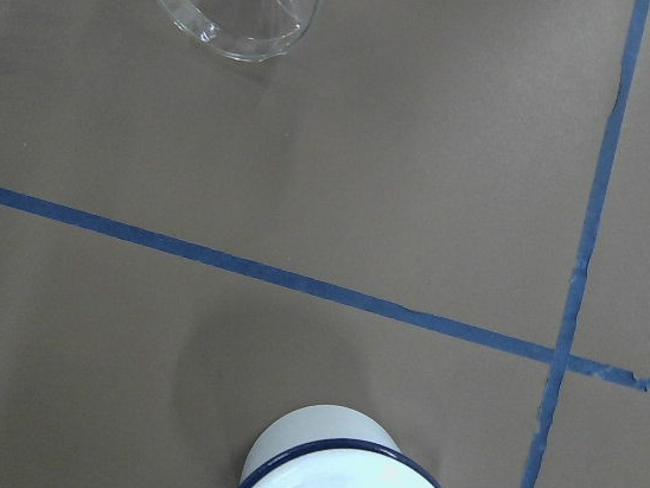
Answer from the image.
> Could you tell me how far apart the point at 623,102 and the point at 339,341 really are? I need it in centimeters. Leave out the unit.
23.9
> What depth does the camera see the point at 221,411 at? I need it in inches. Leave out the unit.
13.1
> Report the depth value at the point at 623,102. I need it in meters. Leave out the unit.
0.361
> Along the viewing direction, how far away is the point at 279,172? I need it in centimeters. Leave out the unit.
34.2
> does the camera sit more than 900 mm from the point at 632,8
no
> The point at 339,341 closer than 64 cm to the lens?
yes
